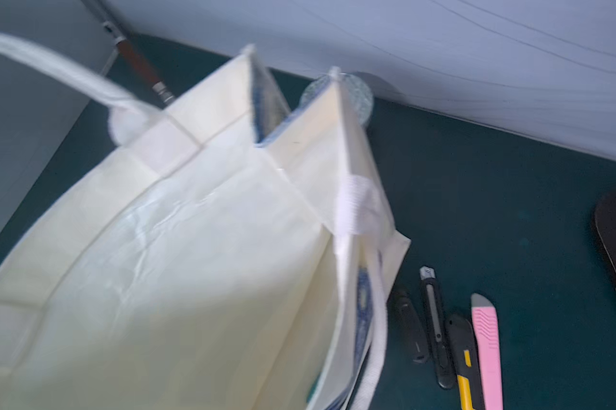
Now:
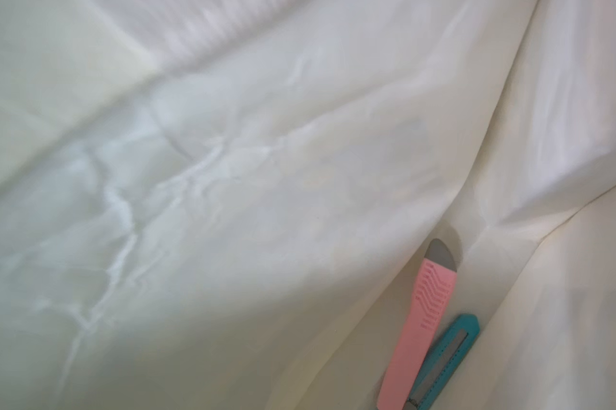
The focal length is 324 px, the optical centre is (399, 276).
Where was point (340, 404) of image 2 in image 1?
[285, 395]
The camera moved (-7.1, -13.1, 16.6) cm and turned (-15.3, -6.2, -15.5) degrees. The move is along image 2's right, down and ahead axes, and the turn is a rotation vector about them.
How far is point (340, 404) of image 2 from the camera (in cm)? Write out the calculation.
Match in image 1: (285, 395)
Lens distortion: small, but non-square pixels can throw off triangulation
Depth by eye ≈ 32.3 cm
